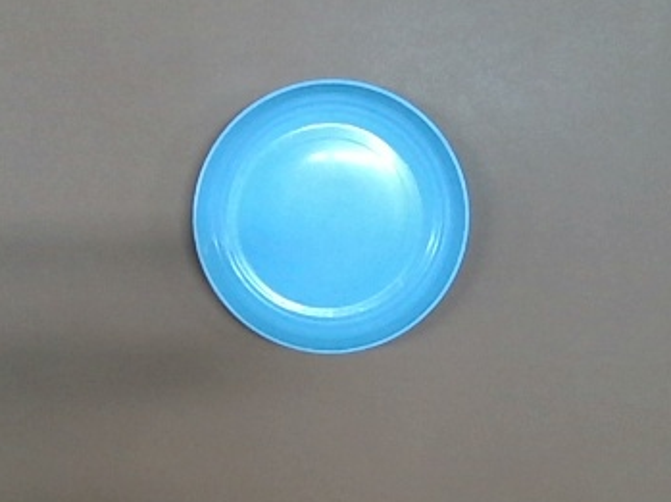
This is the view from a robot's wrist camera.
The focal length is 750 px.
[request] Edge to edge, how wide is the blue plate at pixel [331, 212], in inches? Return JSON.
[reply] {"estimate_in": 7.7}
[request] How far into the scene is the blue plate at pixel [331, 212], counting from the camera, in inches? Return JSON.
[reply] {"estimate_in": 21.7}
